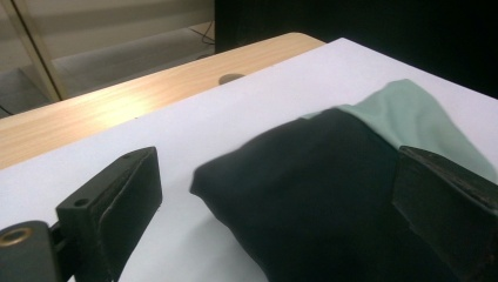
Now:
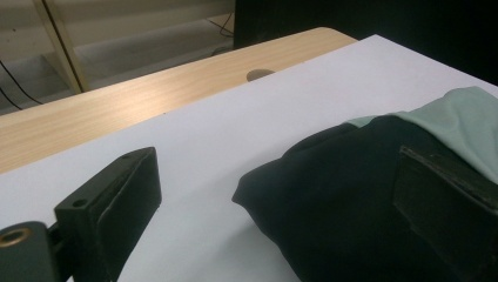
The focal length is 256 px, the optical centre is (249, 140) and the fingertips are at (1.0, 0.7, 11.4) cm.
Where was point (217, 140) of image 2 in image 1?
[187, 140]
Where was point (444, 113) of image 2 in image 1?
[376, 103]
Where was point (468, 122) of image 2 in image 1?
[395, 110]
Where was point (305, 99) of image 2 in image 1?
[271, 99]
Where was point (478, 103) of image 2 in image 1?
[406, 94]
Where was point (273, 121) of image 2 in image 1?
[240, 120]
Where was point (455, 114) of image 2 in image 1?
[385, 104]
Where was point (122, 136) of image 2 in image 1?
[95, 141]
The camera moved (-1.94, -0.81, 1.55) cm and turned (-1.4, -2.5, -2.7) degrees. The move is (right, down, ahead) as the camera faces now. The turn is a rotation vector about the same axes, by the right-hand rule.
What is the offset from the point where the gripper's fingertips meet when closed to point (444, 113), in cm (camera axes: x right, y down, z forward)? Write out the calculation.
In image 1: (376, 103)
Lens distortion: small
Corrected for the turn = (376, 103) rotated by (1.4, 2.5, 2.7) degrees = (393, 102)
Parallax in x = 393 − 444 = -51 px
Pixels from centre = 393 − 249 = 144 px
Depth = (focal length × move right − pixels from centre × move ahead) ÷ parallax = (256 × (-1.94) − 144 × 1.55) ÷ (-51) = (-496.64 − 223.2) ÷ (-51) = -719.84 ÷ (-51) = 14.1 cm
Right of the camera ≈ 10.9 cm
Down from the camera ≈ -1.5 cm
Offset = (right, down, depth) − fingertips = (10.9, -1.5, 14.1) − (1.0, 0.7, 11.4) = (9.9, -2.2, 2.7) cm
If I closed now, would that point be between the fingertips? no
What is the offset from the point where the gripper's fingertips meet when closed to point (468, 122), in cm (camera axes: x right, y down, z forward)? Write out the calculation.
In image 1: (395, 110)
Lens distortion: small
Corrected for the turn = (395, 110) rotated by (1.4, 2.5, 2.7) degrees = (412, 110)
Parallax in x = 412 − 468 = -56 px
Pixels from centre = 412 − 249 = 163 px
Depth = (focal length × move right − pixels from centre × move ahead) ÷ parallax = (256 × (-1.94) − 163 × 1.55) ÷ (-56) = (-496.64 − 252.65) ÷ (-56) = -749.29 ÷ (-56) = 13.4 cm
Right of the camera = (x − centre x) × depth ÷ focal length = (468 − 249) × 13.4 ÷ 256 = 11.5 cm
Down from the camera = (y − centre y) × depth ÷ focal length = (122 − 140) × 13.4 ÷ 256 = -0.9 cm
Offset = (right, down, depth) − fingertips = (11.5, -0.9, 13.4) − (1.0, 0.7, 11.4) = (10.5, -1.6, 2.0) cm
If I closed now, would that point be between the fingertips? no
